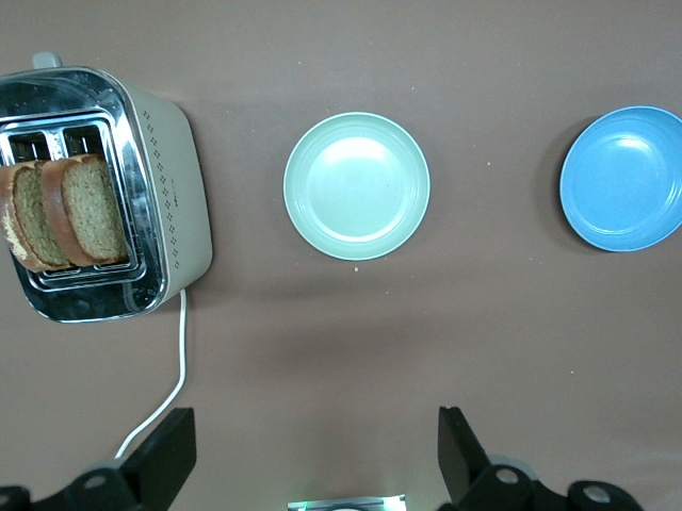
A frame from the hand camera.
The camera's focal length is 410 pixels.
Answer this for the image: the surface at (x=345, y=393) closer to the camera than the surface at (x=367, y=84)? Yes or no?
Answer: No.
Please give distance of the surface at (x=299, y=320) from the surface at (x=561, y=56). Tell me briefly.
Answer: It comes to 517 mm.
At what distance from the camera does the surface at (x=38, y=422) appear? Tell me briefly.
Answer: Close to 643 mm.
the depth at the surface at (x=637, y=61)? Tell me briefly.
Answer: Approximately 555 mm.
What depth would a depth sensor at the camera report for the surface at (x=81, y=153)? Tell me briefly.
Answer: 415 mm, roughly.
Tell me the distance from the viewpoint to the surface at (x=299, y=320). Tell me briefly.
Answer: Its depth is about 619 mm.
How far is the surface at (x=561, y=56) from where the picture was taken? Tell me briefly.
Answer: 553 mm or so.
